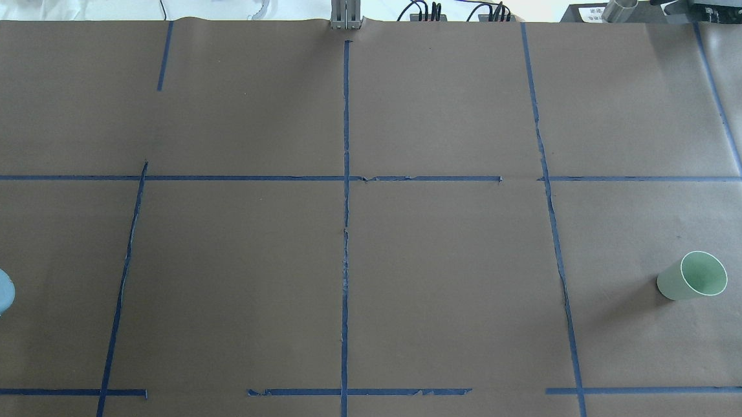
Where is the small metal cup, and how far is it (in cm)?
(616, 11), 107.6 cm
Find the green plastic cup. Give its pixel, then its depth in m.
(697, 273), 0.796 m
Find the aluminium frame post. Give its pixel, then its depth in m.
(345, 14), 0.990 m
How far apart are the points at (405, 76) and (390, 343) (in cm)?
57.0
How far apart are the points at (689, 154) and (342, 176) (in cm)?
71.1
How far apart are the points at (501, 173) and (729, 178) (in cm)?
45.4
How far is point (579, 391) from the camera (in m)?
0.76
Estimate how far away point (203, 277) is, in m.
0.82
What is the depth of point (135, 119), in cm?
93.9
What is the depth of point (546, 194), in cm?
89.1
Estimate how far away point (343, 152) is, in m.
0.92
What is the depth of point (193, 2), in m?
1.19
